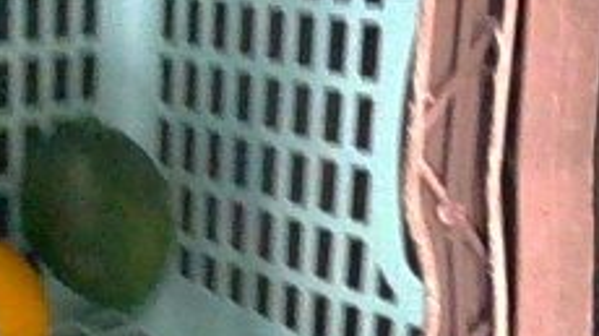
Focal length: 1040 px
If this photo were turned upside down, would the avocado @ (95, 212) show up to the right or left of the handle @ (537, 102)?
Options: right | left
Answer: right
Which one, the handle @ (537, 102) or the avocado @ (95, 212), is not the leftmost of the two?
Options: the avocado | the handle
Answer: the handle
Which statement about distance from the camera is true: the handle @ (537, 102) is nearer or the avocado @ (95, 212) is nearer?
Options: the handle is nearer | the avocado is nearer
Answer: the handle is nearer
